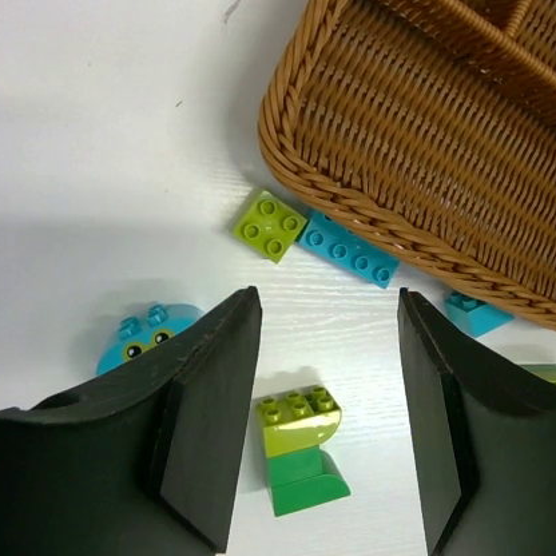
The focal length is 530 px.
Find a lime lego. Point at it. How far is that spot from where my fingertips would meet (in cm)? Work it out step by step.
Where the fingertips would meet: at (327, 301), depth ~ 14.9 cm
Lime lego: at (270, 225), depth ~ 29.4 cm
Ahead = object depth - fingertip depth = 29.4 - 14.9 = 14.5 cm
Right of the fingertips ~ -3.9 cm
Down from the fingertips ~ -2.5 cm
Distance = sqrt(ahead**2 + right**2 + down**2) = sqrt(14.5**2 + (-3.9)**2 + (-2.5)**2) = 15.2 cm
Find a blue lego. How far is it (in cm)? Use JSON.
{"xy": [346, 250], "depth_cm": 30.8}
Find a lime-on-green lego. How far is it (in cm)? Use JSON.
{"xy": [298, 444], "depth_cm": 30.4}
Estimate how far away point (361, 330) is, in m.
0.342
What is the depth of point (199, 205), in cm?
30.1
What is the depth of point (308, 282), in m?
0.326
